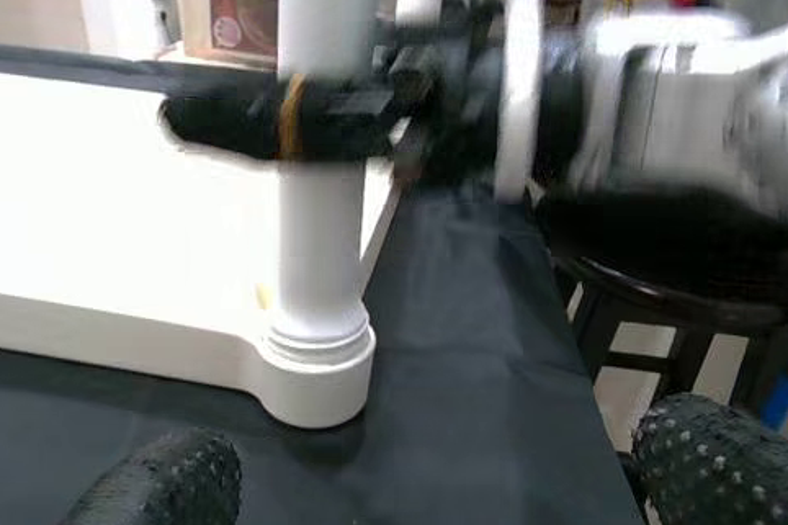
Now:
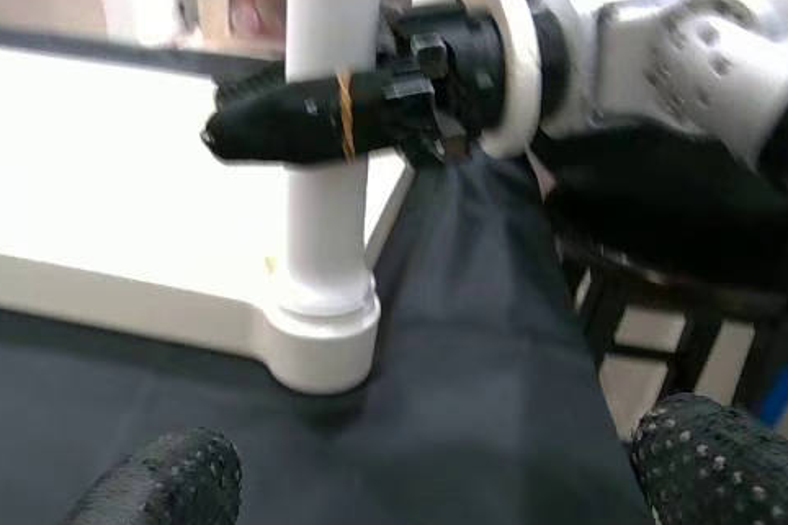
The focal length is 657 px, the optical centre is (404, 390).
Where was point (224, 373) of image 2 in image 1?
[214, 408]
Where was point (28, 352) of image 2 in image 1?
[10, 391]
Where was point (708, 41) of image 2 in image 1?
moved
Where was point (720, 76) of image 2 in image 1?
moved
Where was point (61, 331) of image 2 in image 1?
[44, 367]
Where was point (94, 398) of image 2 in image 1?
[79, 438]
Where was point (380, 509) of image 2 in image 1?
out of view
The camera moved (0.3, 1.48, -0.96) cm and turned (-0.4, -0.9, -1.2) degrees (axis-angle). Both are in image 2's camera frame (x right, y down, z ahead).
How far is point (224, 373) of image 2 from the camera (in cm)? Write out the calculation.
Same point in image 1: (214, 408)
Lens distortion: small
Without the rotation = (214, 408) rotated by (0.4, 0.9, 1.2) degrees = (225, 399)
Shift in y = 399 - 373 = 26 px
Pixels from centre = 399 - 390 = 9 px
Depth = (focal length * move down - pixels from centre * move ahead) / shift = (657 * 1.48 - 9 * (-0.96)) / 26 = (972.36 - (-8.64)) / 26 = 981 / 26 = 37.7 cm
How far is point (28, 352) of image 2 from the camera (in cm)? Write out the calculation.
Same point in image 1: (10, 391)
Lens distortion: too large to triangulate
Depth by eye ≈ 36.0 cm
